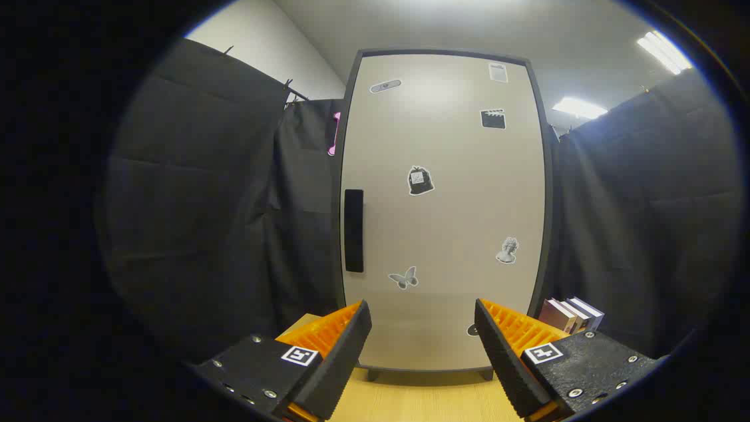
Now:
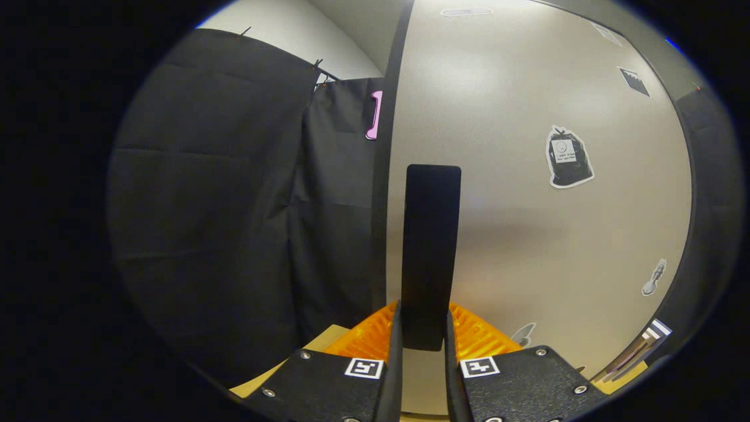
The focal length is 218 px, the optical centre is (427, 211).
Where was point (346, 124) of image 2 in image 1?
[311, 141]
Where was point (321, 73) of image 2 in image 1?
[290, 92]
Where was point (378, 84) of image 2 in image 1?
[338, 106]
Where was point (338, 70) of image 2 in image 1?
[306, 89]
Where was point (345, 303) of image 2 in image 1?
[315, 296]
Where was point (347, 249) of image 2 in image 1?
[314, 247]
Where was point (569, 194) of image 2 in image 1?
[419, 198]
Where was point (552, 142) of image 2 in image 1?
[412, 174]
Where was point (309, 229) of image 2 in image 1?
[282, 233]
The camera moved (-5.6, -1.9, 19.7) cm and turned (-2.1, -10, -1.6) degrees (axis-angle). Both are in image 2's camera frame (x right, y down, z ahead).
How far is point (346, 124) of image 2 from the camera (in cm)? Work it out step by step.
Same point in image 1: (311, 141)
Lens distortion: too large to triangulate
Depth by eye ≈ 91.4 cm
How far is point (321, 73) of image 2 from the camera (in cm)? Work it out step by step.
Same point in image 1: (290, 92)
Lens distortion: too large to triangulate
Depth by eye ≈ 93.6 cm
